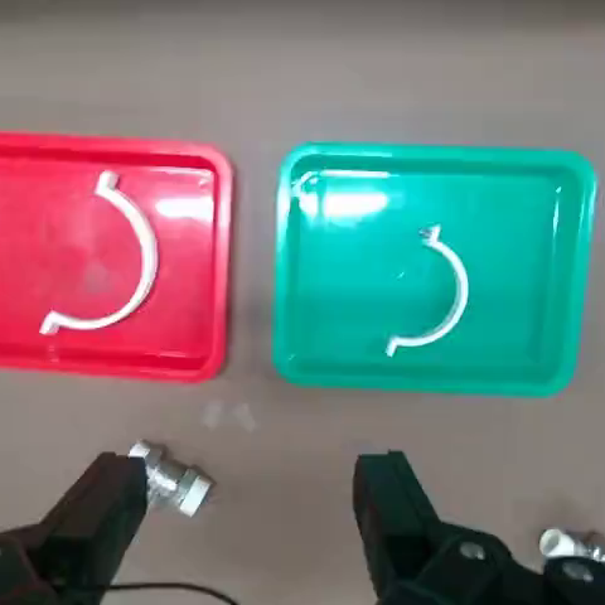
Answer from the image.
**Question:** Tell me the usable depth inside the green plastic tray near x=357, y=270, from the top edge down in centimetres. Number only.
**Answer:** 2.2

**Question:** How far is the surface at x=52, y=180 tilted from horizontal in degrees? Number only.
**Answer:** 0

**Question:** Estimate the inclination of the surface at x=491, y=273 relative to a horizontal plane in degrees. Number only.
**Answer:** 0

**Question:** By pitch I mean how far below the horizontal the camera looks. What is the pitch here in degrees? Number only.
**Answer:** 83

